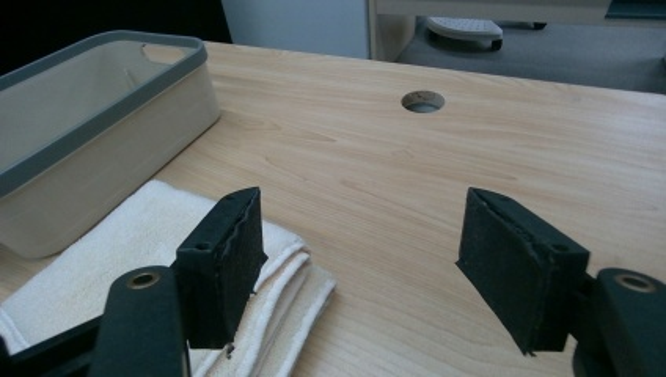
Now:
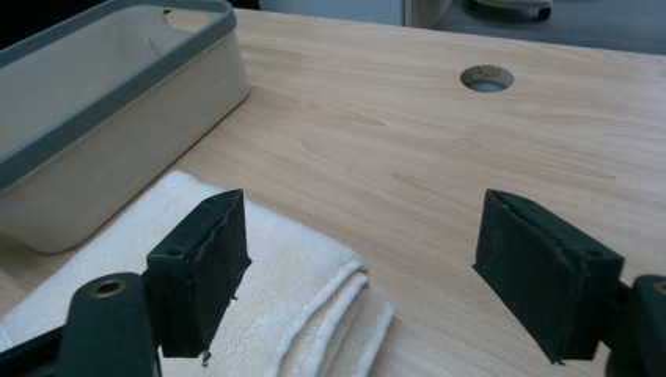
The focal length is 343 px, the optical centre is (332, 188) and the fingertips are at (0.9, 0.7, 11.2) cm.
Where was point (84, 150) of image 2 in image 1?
[72, 164]
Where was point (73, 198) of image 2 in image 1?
[60, 207]
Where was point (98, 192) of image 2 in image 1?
[82, 202]
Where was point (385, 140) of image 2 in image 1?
[336, 154]
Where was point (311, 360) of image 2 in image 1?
[262, 316]
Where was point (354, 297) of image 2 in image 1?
[296, 270]
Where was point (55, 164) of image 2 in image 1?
[47, 176]
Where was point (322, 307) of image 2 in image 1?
[272, 276]
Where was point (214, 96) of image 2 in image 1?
[187, 119]
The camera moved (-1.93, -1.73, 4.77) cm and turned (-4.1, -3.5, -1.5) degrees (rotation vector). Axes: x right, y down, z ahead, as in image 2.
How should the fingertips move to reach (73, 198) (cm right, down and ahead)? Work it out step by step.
Same point in image 1: (60, 207)
Lens distortion: small
Without the rotation = (60, 207) rotated by (4.1, 3.5, 1.5) degrees = (93, 176)
Parallax in y = 176 - 198 = -22 px
Pixels from centre = 176 - 188 = -12 px
Depth = (focal length * move down - pixels from centre * move ahead) / parallax = (343 * (-1.73) - (-12) * 4.77) / (-22) = (-593.39 - (-57.24)) / (-22) = -536.15 / (-22) = 24.4 cm
Right of the camera ~ -18.7 cm
Down from the camera ~ 0.8 cm
From the fingertips = (right, down, depth) - fingertips = (-18.7, 0.8, 24.4) - (0.9, 0.7, 11.2) = (-19.6, 0.1, 13.2) cm
If I closed now, would that point be between the fingertips? no
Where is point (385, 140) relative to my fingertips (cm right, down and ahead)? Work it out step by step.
Same point in image 1: (336, 154)
Lens distortion: small
Without the rotation = (336, 154) rotated by (4.1, 3.5, 1.5) degrees = (358, 129)
Parallax in x = 358 - 385 = -27 px
Pixels from centre = 358 - 332 = 26 px
Depth = (focal length * move right - pixels from centre * move ahead) / parallax = (343 * (-1.93) - 26 * 4.77) / (-27) = (-661.99 - 124.02) / (-27) = -786.01 / (-27) = 29.1 cm
Right of the camera = (x - centre x) * depth / focal length = (385 - 332) * 29.1 / 343 = 4.5 cm
Down from the camera = (y - centre y) * depth / focal length = (140 - 188) * 29.1 / 343 = -4.1 cm
From the fingertips = (right, down, depth) - fingertips = (4.5, -4.1, 29.1) - (0.9, 0.7, 11.2) = (3.6, -4.8, 17.9) cm
If I closed now, would that point be between the fingertips? no
